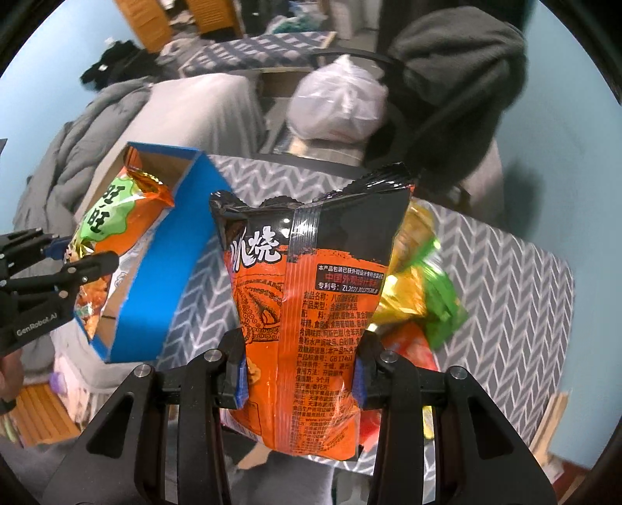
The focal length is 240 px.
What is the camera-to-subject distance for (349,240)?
8.9cm

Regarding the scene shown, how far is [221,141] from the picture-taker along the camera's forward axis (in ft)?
3.225

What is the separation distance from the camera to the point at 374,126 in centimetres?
54.5

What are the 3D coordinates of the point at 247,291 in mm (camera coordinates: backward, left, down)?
(-93, 21, 16)

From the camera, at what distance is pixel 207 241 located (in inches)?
13.66

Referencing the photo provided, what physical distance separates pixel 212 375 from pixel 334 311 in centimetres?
5.0

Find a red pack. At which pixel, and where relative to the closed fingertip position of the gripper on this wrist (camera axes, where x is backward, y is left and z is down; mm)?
[411, 342], offset (-104, -123, 64)

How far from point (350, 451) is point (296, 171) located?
35.7cm

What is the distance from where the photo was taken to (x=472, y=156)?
1.286ft

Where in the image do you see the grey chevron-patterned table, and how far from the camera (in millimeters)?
(505,279), 253 millimeters

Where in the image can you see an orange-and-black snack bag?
(311,279)

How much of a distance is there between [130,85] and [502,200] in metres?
1.947

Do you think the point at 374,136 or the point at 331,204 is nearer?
the point at 331,204

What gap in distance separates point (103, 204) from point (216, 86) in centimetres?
112.6

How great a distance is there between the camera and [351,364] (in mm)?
86

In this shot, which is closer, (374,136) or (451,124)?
(451,124)

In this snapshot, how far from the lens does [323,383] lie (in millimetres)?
83

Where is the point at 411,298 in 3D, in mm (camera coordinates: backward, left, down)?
(-180, -91, 39)

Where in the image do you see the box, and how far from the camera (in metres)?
(155, 279), 0.261 metres

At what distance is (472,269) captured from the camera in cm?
27.0

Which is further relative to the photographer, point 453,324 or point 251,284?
point 453,324
